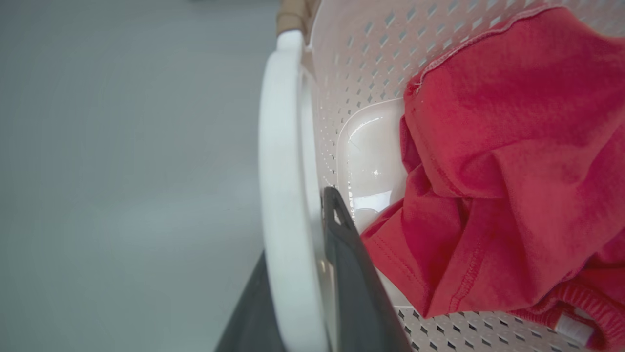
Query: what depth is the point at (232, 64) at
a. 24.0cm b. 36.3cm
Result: b. 36.3cm
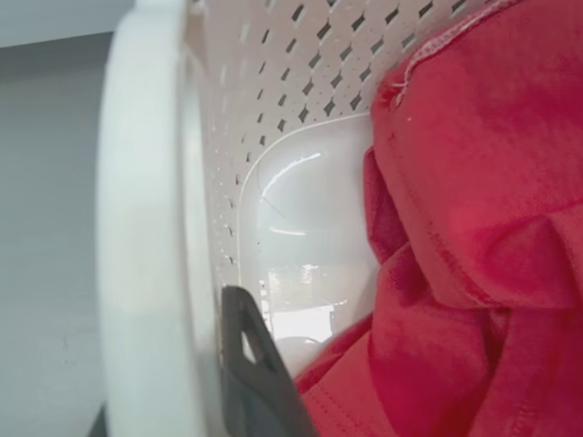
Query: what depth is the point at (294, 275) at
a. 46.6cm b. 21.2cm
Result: b. 21.2cm
